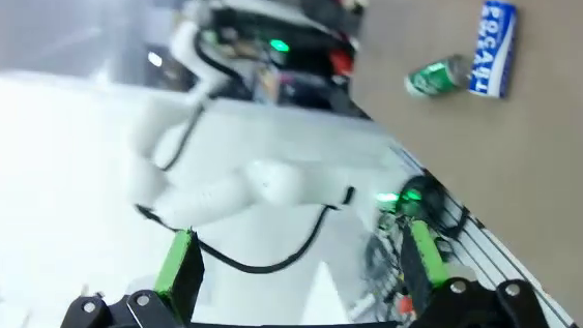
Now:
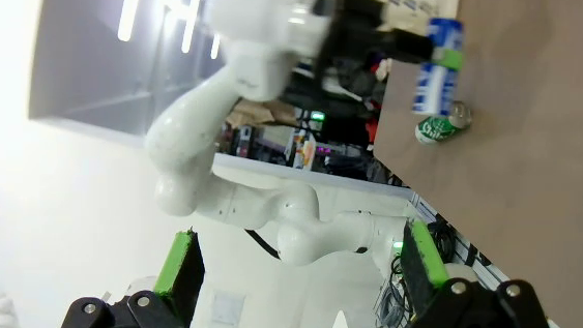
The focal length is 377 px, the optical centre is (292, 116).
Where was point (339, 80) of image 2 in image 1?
[302, 9]
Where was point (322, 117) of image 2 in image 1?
[286, 49]
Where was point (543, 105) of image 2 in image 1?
[564, 78]
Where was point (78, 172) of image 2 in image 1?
[34, 128]
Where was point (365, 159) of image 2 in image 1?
[329, 89]
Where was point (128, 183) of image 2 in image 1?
[87, 134]
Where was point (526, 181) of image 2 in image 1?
[541, 160]
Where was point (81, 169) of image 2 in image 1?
[37, 125]
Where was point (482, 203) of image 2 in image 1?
[485, 174]
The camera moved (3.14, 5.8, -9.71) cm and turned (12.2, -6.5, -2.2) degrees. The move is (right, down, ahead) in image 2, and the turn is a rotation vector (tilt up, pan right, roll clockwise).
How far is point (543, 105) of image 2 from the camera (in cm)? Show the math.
In image 1: (564, 78)
Lens distortion: too large to triangulate
Depth by eye: about 42.3 cm
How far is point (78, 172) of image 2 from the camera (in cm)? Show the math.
In image 1: (34, 128)
Lens distortion: too large to triangulate
Depth by eye: about 158.9 cm
